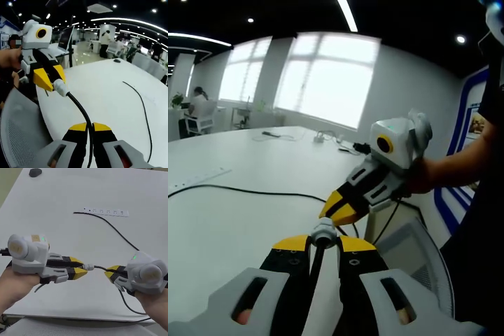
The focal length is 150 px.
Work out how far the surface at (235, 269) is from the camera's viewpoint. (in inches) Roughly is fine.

approximately 8 in

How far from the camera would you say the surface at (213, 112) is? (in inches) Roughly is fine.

approximately 82 in

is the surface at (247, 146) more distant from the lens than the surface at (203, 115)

no

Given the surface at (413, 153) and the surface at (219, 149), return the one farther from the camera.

the surface at (219, 149)

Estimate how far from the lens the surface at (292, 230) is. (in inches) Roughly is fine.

approximately 14 in

